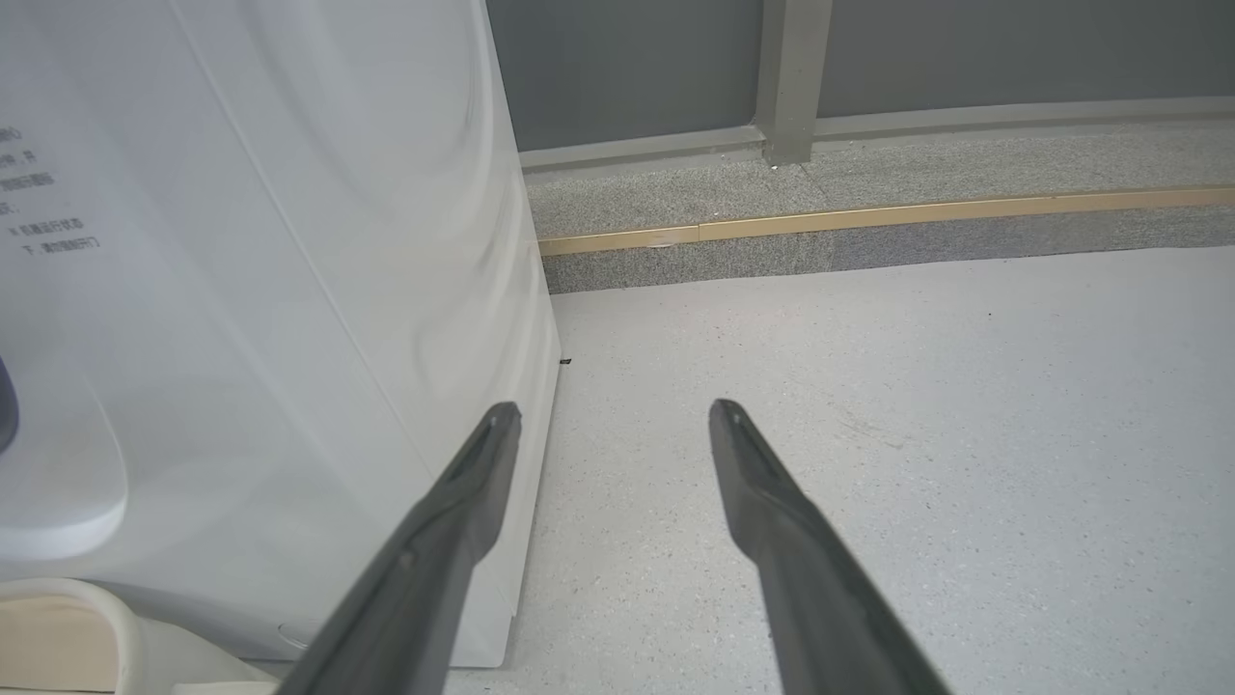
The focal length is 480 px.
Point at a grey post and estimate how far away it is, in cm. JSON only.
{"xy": [799, 102], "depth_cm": 86.7}
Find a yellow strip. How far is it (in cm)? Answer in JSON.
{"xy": [1100, 201], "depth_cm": 75.7}
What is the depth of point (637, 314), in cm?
81.7
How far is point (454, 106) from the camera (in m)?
0.363
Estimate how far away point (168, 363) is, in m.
0.171
